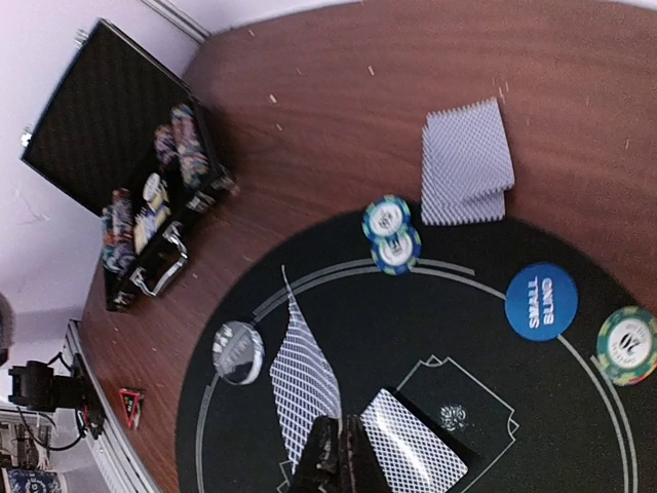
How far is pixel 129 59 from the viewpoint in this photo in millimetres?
425

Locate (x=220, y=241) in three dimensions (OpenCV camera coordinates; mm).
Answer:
(-128, -2, 382)

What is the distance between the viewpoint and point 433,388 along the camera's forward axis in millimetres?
215

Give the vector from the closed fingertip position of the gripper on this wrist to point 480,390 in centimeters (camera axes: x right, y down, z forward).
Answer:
(9.4, 4.0, 10.6)

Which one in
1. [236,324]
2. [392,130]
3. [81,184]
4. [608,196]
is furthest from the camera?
[81,184]

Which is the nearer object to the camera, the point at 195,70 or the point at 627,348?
the point at 627,348

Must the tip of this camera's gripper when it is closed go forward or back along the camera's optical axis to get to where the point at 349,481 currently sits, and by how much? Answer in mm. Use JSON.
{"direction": "back", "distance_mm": 30}

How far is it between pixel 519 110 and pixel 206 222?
357 millimetres

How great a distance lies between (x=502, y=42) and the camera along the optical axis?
0.26 meters

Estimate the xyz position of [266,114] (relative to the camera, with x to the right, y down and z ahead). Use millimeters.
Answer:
(-82, -159, 405)

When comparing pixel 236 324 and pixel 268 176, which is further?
pixel 268 176

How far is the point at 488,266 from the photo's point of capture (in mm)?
219

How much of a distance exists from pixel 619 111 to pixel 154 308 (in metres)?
0.55

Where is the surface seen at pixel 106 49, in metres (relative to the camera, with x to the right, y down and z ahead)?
(-0.352, -0.300, 0.403)

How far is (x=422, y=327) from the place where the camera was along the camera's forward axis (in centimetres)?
23.3

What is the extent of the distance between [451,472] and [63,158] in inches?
27.44

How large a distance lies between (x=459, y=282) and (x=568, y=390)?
0.10 m

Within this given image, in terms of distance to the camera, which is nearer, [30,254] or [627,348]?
[627,348]

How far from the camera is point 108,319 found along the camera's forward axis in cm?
51.2

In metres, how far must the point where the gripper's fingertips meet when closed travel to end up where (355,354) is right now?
0.17

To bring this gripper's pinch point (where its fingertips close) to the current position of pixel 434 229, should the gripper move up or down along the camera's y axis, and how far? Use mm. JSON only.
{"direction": "up", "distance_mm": 65}

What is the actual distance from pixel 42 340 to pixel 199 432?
597mm

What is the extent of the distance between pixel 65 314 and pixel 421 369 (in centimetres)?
79.2

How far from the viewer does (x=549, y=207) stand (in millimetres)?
207

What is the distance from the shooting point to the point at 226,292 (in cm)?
34.9

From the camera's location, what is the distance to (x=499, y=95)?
0.25 metres

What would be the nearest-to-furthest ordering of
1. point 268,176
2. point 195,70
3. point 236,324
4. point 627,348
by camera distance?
1. point 627,348
2. point 236,324
3. point 268,176
4. point 195,70
